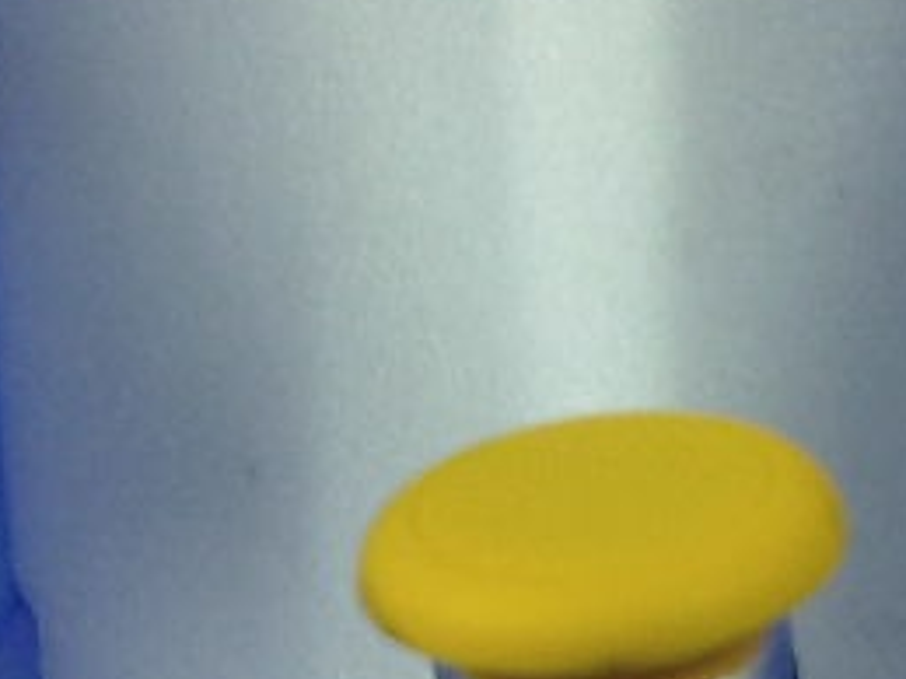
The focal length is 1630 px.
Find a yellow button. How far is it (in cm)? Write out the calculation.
Location: (617, 547)
Edges: (366, 595), (844, 508)
Size in pixels = sqrt((844 - 366)^2 + (595 - 508)^2) = 486 px
Actual size: about 4.1 cm
Depth = focal length * actual size / size in pixels = 1630 * 4.1 / 486 = 13.8 cm
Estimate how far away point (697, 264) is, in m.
0.235
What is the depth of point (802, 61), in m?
0.232
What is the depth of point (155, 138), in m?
0.230
